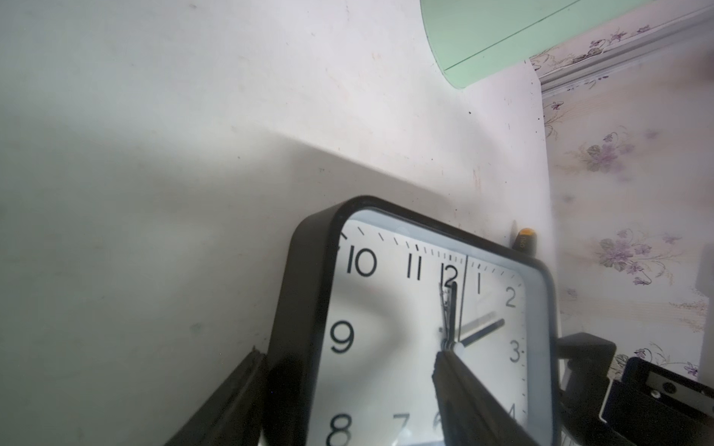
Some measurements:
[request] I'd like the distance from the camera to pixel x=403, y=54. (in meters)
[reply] 0.194 m
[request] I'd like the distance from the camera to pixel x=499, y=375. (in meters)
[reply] 0.154 m
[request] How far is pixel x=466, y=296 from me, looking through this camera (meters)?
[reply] 0.150 m
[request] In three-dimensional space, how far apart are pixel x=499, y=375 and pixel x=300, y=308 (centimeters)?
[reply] 13.4 cm
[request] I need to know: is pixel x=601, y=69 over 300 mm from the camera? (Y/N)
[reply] Y
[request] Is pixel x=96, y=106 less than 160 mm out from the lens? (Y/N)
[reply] Y
